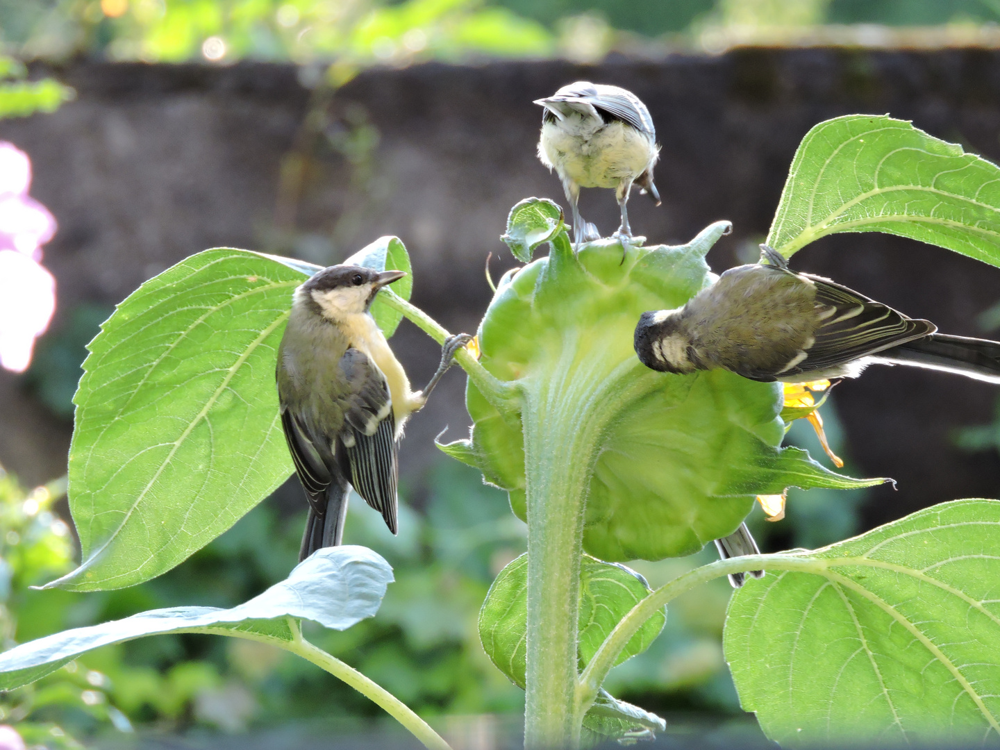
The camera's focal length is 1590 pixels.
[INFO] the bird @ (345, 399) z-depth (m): 0.776
